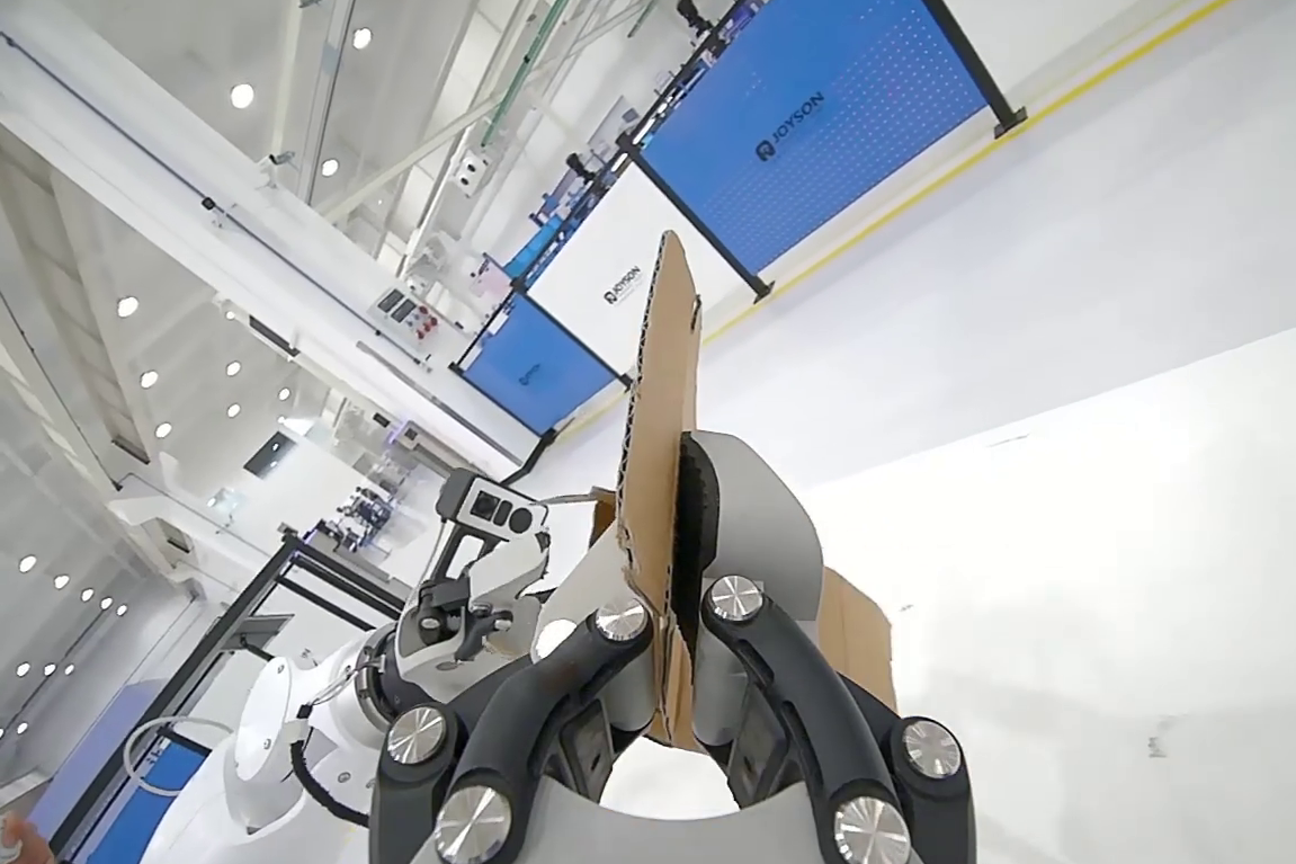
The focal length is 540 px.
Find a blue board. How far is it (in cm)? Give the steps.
Pixel: (842, 78)
Opposite edges: (671, 187), (923, 5)
Size in the image = sqrt((923 - 671)**2 + (187 - 5)**2) = 311 px
True size ~ 143.8 cm
Distance = focal length * true size / size in the image = 540 * 143.8 / 311 = 249.7 cm
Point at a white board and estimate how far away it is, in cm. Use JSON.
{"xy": [592, 288], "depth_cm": 363.0}
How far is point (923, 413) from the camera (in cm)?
156.8
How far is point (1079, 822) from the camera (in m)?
0.23
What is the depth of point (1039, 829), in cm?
24.0
